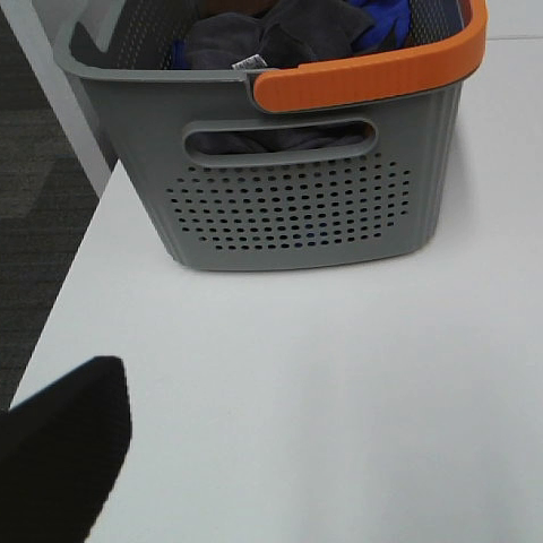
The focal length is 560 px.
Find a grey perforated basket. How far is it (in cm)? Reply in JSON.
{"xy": [359, 203], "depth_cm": 39.8}
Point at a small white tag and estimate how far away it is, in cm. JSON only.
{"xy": [256, 57], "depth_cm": 47.9}
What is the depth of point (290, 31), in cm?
55.5
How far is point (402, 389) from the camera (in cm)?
38.5
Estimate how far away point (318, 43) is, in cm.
54.5
